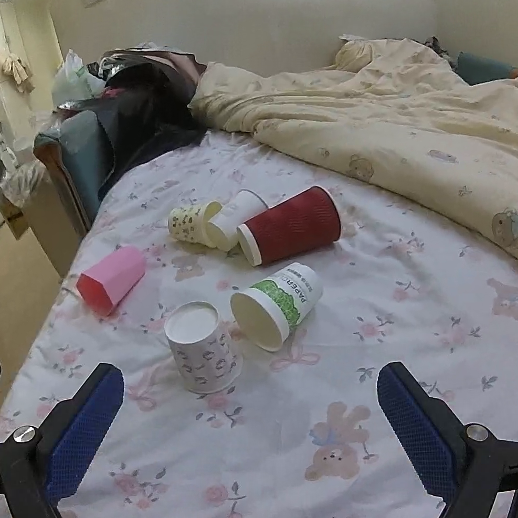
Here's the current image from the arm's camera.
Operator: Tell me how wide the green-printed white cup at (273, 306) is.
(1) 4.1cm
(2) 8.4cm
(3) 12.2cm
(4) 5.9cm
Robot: 4
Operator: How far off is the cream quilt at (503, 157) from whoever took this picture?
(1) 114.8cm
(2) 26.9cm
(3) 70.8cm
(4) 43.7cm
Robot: 4
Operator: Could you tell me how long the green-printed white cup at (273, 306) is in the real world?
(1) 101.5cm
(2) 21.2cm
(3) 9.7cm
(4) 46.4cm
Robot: 3
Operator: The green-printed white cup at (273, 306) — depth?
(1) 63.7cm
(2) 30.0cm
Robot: 2
